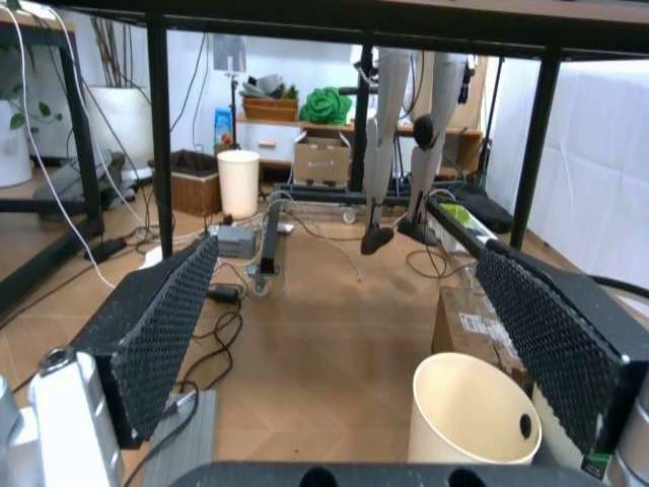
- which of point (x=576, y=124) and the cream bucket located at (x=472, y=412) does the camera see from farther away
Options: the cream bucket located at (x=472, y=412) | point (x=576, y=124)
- point (x=576, y=124)
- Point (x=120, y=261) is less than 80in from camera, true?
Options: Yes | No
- Yes
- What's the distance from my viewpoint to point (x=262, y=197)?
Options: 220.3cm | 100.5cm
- 220.3cm
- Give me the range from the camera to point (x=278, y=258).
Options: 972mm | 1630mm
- 1630mm
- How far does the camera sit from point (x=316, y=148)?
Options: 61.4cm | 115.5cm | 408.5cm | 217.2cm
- 217.2cm
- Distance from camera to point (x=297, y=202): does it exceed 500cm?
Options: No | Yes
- No
